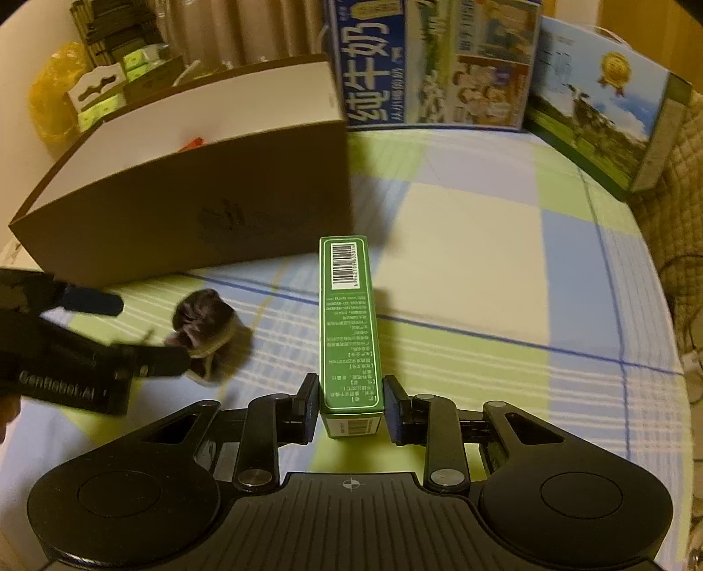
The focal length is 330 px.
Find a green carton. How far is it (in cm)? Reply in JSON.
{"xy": [348, 325], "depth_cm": 15.1}
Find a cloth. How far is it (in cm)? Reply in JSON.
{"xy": [483, 211], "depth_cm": 30.4}
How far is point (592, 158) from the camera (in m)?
0.325
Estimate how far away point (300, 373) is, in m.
0.219
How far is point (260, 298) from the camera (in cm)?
25.9
